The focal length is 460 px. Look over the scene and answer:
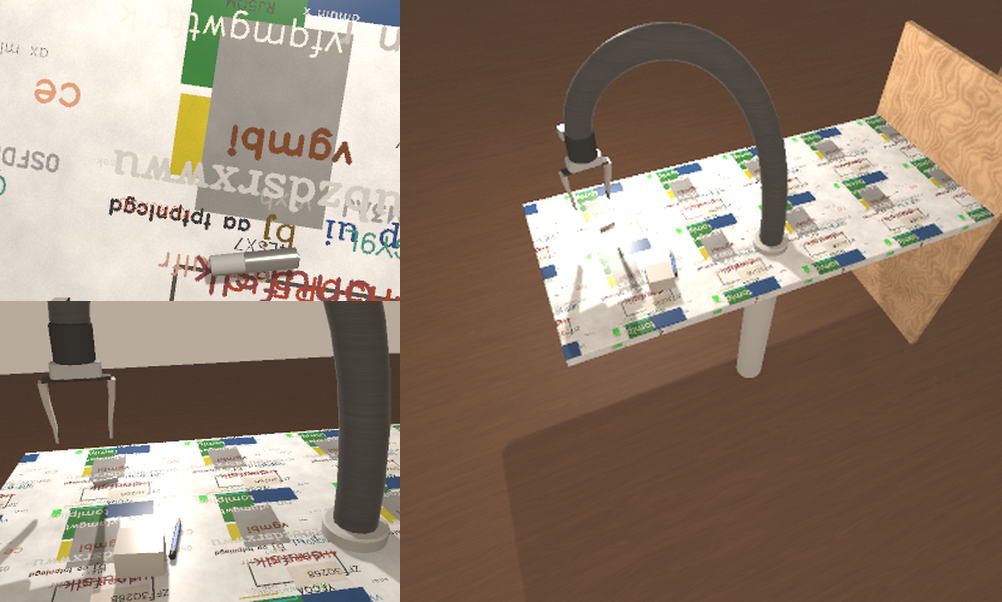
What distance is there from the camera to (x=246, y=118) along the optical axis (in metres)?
0.24

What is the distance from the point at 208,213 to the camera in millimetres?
242

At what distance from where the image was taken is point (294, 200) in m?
0.24

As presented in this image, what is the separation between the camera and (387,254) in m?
0.24

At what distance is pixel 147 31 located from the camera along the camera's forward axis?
237 mm

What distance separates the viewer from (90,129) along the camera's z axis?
0.24 meters

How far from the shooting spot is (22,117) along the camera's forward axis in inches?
9.55

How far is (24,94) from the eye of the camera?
0.793ft
